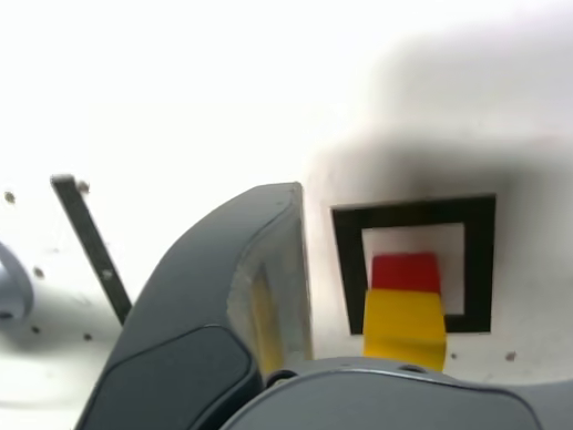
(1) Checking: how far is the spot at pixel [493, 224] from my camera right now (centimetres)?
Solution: Around 25.5 centimetres.
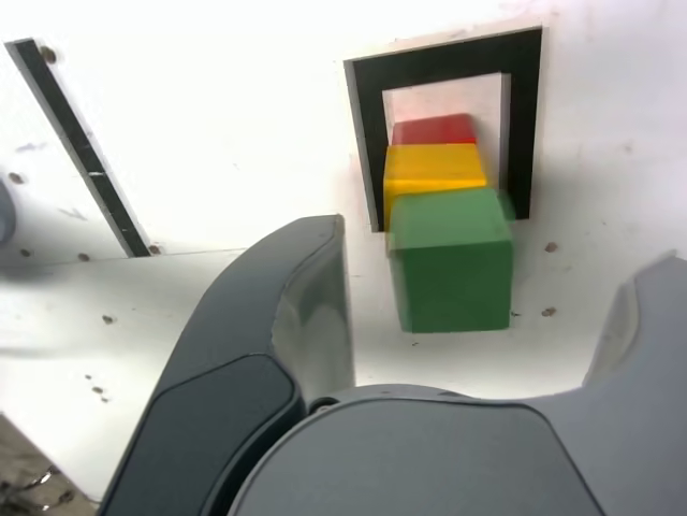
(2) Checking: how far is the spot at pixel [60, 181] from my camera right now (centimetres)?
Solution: Around 28.7 centimetres.
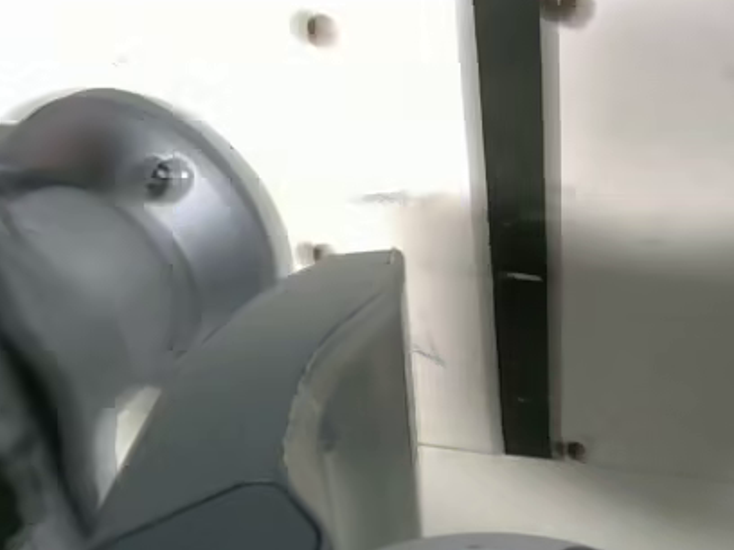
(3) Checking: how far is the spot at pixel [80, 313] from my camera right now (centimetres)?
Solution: Around 17.7 centimetres.
